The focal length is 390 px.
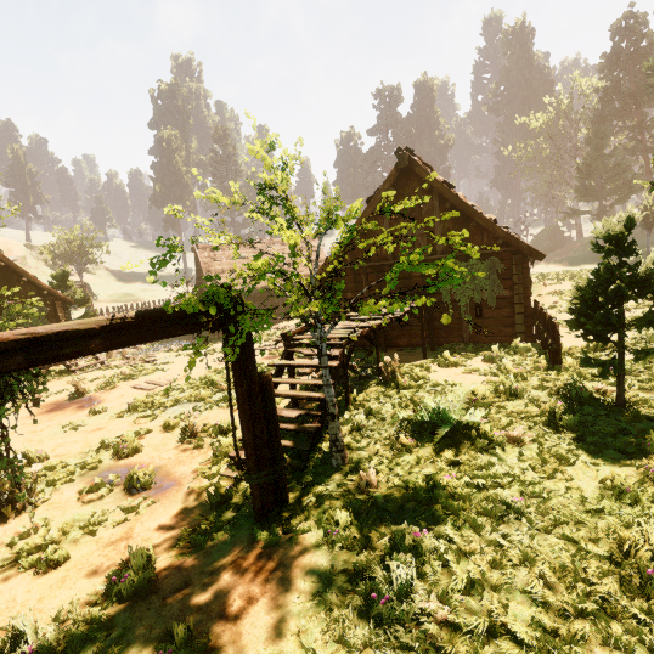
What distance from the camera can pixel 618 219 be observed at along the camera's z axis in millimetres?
6945

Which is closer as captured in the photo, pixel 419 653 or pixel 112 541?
pixel 419 653

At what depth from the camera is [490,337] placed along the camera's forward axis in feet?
50.7

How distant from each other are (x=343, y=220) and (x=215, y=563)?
635 cm

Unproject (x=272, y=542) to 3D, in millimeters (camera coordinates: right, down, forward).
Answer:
(-739, 2945, 5390)

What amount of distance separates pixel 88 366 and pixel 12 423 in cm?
609

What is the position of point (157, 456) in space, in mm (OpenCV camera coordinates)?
(-3921, 2982, 9049)

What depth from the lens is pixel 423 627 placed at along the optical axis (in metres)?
3.86

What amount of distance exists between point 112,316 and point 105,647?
361 cm

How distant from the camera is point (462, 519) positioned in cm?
508

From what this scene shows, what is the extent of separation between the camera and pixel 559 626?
12.0 feet

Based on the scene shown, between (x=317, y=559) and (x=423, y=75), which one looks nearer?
(x=317, y=559)

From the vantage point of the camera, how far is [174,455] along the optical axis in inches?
355

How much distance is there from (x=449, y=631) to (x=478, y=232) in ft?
45.8

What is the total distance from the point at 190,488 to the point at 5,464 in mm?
3859

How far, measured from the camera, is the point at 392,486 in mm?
6022

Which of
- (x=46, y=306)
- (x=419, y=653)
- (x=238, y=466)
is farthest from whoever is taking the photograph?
(x=46, y=306)

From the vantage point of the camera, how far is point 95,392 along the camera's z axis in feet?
48.0

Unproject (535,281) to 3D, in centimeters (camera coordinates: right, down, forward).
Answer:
(1422, -315, 2654)

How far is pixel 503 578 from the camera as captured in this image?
4.19 meters

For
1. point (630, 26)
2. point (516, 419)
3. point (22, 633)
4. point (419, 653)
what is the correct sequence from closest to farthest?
1. point (419, 653)
2. point (22, 633)
3. point (516, 419)
4. point (630, 26)

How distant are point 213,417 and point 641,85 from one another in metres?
54.2

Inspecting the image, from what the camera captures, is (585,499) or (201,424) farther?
(201,424)
